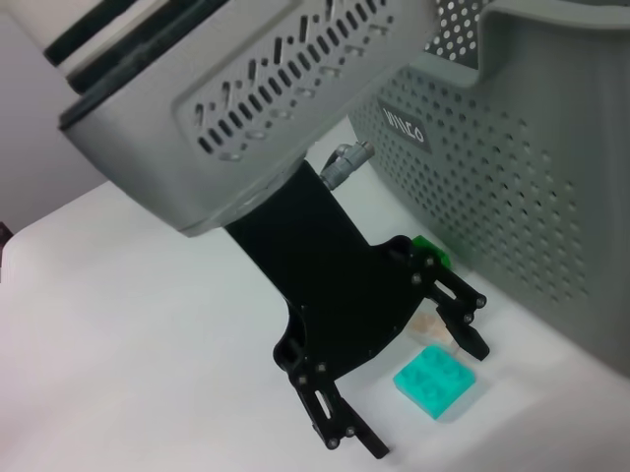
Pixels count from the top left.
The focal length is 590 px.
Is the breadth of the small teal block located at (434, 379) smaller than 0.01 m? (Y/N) N
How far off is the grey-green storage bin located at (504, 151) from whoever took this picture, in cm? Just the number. 24.9
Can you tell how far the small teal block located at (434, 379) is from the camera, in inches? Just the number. 12.5
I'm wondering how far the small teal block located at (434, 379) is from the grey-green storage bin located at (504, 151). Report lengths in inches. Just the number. 5.2
